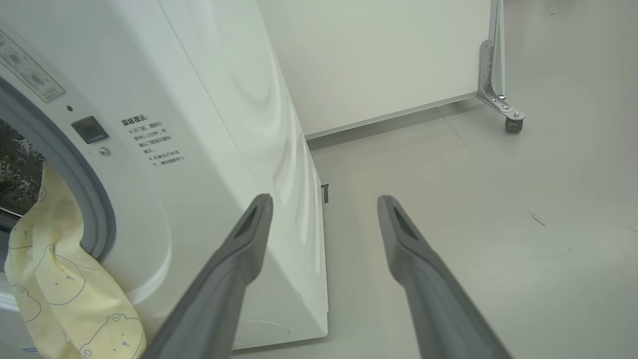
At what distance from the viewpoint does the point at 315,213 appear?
0.579 meters

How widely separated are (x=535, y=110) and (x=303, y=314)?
2.841ft

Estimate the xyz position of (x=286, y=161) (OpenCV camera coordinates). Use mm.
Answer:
(-54, -29, 439)

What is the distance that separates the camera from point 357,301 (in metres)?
0.500

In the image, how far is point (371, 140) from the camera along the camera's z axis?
0.899 metres

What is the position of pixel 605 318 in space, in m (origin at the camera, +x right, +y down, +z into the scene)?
(0.419, 0.203, 0.384)

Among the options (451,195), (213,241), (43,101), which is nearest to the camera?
(43,101)

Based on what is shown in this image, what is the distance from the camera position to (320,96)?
76.6 cm

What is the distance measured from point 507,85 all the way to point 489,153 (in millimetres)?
400

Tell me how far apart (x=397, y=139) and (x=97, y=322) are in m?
0.806

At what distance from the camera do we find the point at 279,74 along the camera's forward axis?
1.714 ft

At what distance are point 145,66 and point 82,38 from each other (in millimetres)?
37

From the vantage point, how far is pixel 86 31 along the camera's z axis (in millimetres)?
152

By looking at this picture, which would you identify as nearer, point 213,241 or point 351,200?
point 213,241

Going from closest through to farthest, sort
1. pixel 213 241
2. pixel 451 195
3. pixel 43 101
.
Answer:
1. pixel 43 101
2. pixel 213 241
3. pixel 451 195

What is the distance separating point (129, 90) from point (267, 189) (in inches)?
6.91

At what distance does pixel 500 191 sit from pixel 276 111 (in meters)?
0.521

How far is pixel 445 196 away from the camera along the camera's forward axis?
2.095ft

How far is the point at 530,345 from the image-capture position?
38.7cm

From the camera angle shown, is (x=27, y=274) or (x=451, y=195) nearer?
(x=27, y=274)

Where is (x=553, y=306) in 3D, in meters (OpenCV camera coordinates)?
(0.362, 0.197, 0.416)

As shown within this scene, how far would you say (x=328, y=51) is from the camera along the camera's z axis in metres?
0.697

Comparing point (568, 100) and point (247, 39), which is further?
point (568, 100)
